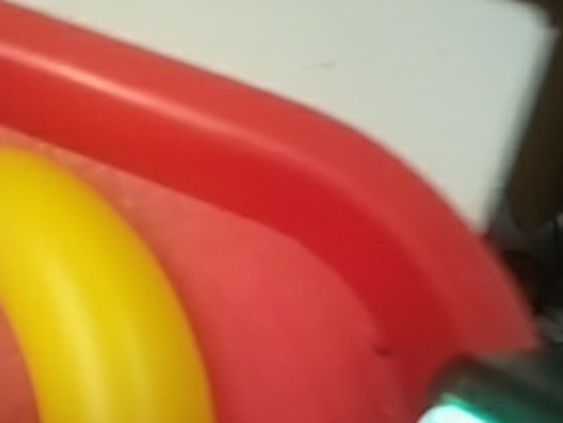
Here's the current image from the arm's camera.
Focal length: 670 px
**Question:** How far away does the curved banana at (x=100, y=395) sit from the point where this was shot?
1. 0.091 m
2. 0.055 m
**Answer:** 1

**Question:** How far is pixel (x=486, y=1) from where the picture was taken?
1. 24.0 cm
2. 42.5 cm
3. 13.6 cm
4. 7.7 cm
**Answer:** 3

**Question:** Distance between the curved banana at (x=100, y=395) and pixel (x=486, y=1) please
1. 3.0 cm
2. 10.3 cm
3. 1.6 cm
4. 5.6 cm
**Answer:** 2

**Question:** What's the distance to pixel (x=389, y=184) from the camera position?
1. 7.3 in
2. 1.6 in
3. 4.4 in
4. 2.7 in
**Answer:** 3

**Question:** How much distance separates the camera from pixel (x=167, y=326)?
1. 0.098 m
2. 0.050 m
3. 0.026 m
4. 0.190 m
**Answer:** 1

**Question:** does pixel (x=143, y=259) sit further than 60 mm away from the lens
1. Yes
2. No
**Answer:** 1

